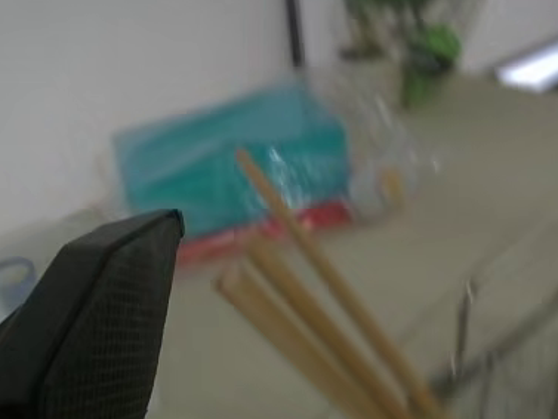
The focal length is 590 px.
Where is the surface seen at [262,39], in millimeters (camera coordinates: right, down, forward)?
(-22, -231, 789)

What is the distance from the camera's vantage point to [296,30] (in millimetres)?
801

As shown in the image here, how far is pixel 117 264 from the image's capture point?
0.078 m

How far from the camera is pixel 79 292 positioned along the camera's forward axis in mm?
71

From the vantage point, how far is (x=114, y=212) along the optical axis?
1.899 ft

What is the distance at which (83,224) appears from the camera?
58.4 centimetres

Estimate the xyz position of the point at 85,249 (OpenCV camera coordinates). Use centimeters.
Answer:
(-2.5, 0.5, 7.9)

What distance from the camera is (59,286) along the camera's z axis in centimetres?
7.2

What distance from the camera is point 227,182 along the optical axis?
545 mm

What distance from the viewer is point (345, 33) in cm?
79.6

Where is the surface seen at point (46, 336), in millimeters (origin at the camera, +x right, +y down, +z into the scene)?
(-25, 14, 65)

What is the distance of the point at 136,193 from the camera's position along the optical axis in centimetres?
55.3
